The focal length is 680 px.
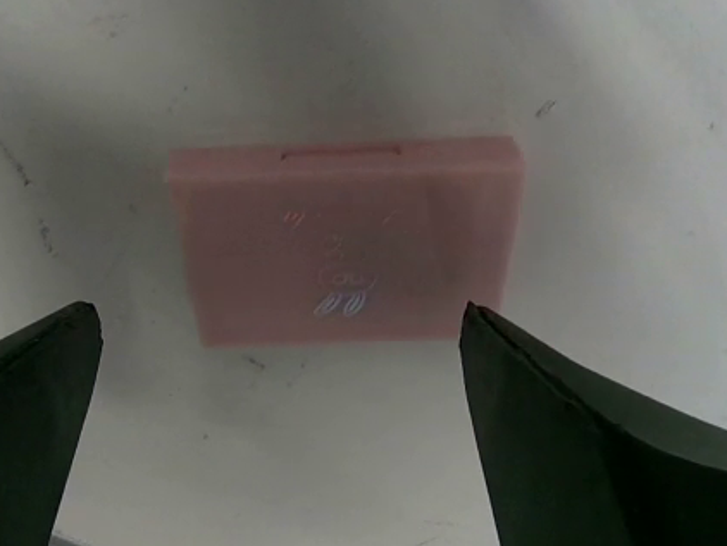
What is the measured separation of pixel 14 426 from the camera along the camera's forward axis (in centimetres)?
10.3

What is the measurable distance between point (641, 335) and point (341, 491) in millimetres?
115

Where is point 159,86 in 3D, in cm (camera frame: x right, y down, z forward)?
(-4.1, -3.7, 13.0)

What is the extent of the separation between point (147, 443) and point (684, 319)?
0.163 m

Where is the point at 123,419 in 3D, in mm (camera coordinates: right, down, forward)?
(-75, 45, 206)

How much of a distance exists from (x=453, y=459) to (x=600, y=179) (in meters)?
0.114

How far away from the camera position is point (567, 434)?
9.2cm

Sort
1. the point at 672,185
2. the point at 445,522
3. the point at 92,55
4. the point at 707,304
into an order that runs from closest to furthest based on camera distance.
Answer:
the point at 92,55 → the point at 672,185 → the point at 707,304 → the point at 445,522

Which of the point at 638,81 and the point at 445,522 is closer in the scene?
the point at 638,81

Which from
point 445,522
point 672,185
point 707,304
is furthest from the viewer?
point 445,522

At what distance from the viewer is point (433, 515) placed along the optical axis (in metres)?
0.255

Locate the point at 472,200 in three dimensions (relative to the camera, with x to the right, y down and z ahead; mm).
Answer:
(23, -15, 144)

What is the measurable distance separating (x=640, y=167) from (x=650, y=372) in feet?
0.246

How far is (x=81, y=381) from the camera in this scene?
5.30 inches

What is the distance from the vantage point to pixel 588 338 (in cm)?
18.9

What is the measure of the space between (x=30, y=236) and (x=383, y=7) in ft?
0.320

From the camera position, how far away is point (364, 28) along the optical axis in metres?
0.125

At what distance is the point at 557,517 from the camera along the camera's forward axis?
0.096m

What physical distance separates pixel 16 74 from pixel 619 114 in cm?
12.2

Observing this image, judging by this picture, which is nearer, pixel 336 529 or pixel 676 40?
pixel 676 40

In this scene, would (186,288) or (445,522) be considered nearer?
(186,288)

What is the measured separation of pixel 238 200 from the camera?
0.461 ft

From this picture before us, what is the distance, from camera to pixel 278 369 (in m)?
0.193
